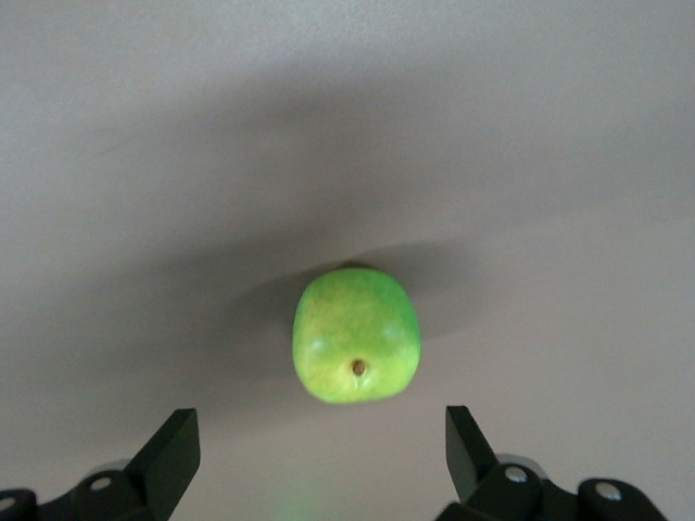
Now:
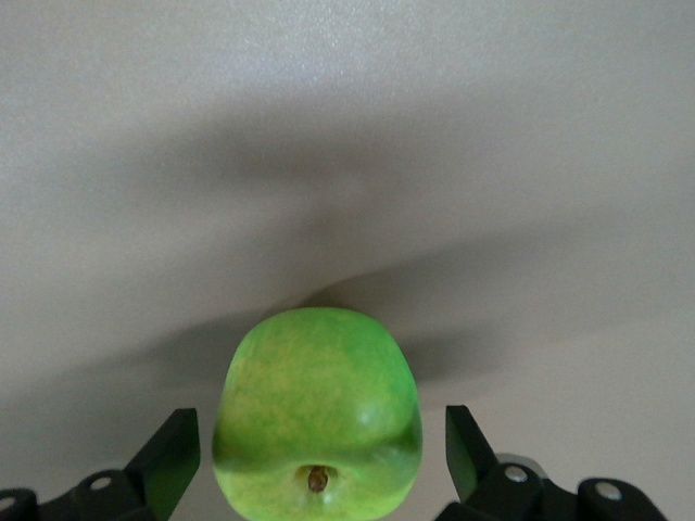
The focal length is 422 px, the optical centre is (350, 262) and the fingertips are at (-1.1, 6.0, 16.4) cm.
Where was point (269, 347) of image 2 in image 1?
[329, 291]
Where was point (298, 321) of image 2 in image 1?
[344, 276]
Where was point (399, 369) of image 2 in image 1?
[407, 305]
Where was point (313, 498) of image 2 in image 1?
[355, 380]
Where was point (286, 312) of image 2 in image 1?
[334, 270]
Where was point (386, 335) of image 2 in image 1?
[398, 286]
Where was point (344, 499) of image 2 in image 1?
[374, 381]
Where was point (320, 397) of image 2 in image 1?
[362, 318]
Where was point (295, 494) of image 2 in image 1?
[345, 377]
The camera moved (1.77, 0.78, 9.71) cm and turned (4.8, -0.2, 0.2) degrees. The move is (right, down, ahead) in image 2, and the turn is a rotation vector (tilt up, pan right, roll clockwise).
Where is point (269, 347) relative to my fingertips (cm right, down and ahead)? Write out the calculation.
In image 1: (329, 291)
Lens distortion: small
Without the rotation = (329, 291) rotated by (-4.8, 0.2, -0.2) degrees = (330, 327)
Shift in x = 330 - 269 = 61 px
Pixels from centre = 330 - 350 = -20 px
Depth = (focal length * move right - pixels from centre * move ahead) / shift = (422 * 1.77 - (-20) * 9.71) / 61 = (746.94 - (-194.2)) / 61 = 941.14 / 61 = 15.4 cm
Right of the camera = (x - centre x) * depth / focal length = (269 - 350) * 15.4 / 422 = -3.0 cm
Down from the camera = (y - centre y) * depth / focal length = (347 - 262) * 15.4 / 422 = 3.1 cm
From the fingertips = (right, down, depth) - fingertips = (-3.0, 3.1, 15.4) - (-1.1, 6.0, 16.4) = (-1.9, -2.9, -1.0) cm
If I closed now, would that point be between the fingertips? no
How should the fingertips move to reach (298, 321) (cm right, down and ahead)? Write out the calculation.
In image 1: (344, 276)
Lens distortion: small
Without the rotation = (344, 276) rotated by (-4.8, 0.2, -0.2) degrees = (346, 312)
Shift in x = 346 - 298 = 48 px
Pixels from centre = 346 - 350 = -4 px
Depth = (focal length * move right - pixels from centre * move ahead) / shift = (422 * 1.77 - (-4) * 9.71) / 48 = (746.94 - (-38.84)) / 48 = 785.78 / 48 = 16.4 cm
Right of the camera = (x - centre x) * depth / focal length = (298 - 350) * 16.4 / 422 = -2.0 cm
Down from the camera = (y - centre y) * depth / focal length = (321 - 262) * 16.4 / 422 = 2.3 cm
From the fingertips = (right, down, depth) - fingertips = (-2.0, 2.3, 16.4) - (-1.1, 6.0, 16.4) = (-0.9, -3.7, 0.0) cm
If I closed now, would that point be between the fingertips? no
